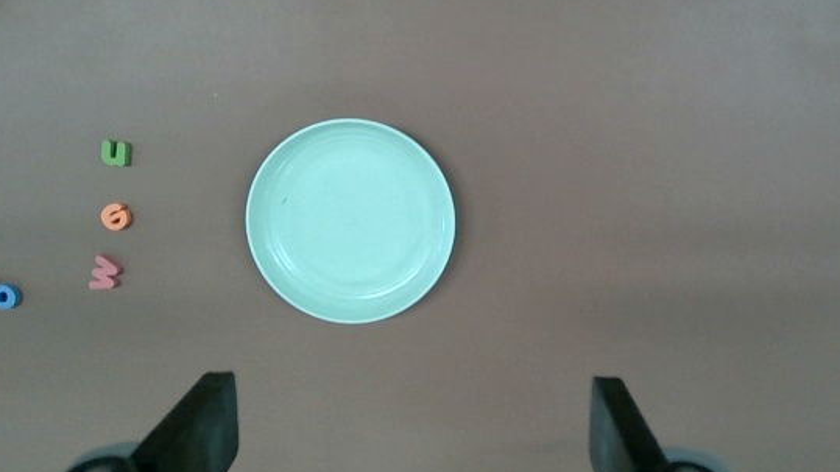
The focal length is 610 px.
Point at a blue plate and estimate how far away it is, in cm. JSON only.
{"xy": [349, 200], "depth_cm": 59.0}
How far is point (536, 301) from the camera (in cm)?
60.8
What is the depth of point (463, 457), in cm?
63.1
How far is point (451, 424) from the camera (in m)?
0.626
